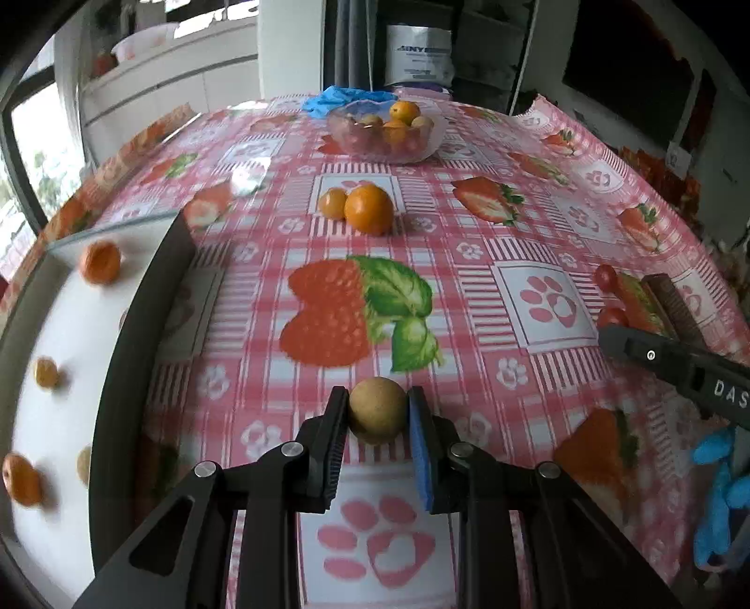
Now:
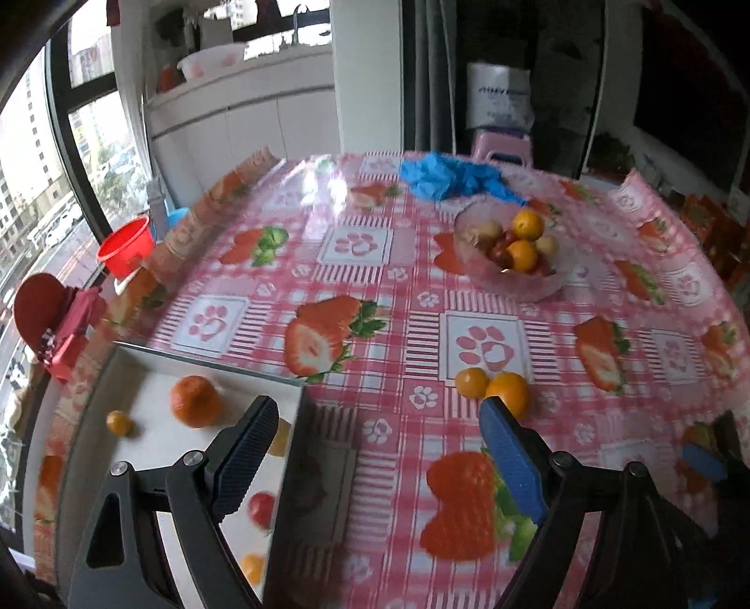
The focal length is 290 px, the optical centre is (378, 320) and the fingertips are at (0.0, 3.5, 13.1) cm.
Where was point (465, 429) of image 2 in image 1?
[330, 243]
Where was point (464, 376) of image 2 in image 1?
[325, 199]
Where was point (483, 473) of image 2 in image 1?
[349, 276]
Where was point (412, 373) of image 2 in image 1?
[283, 212]
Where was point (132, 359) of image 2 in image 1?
[58, 261]
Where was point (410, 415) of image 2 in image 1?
[277, 238]
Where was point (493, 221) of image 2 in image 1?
[372, 115]
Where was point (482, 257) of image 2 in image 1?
[353, 129]
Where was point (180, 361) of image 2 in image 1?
[93, 237]
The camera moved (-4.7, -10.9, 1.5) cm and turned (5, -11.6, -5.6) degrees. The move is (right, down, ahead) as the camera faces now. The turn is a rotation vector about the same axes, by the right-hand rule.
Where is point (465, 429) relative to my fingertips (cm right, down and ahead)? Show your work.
In image 1: (330, 243)
Lens distortion: too large to triangulate
Depth: about 17.8 cm
Right of the camera: about 5.8 cm
Down from the camera: about 7.3 cm
From the fingertips = (right, down, depth) - fingertips = (5.8, 7.3, 17.8) - (0.0, 3.5, 13.1) = (5.8, 3.8, 4.7) cm
Between the fingers? no
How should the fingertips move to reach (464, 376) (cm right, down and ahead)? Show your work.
In image 1: (325, 199)
Lens distortion: too large to triangulate
Depth: about 18.4 cm
Right of the camera: about 5.7 cm
Down from the camera: about 3.7 cm
From the fingertips = (right, down, depth) - fingertips = (5.7, 3.7, 18.4) - (0.0, 3.5, 13.1) = (5.7, 0.2, 5.3) cm
Between the fingers? no
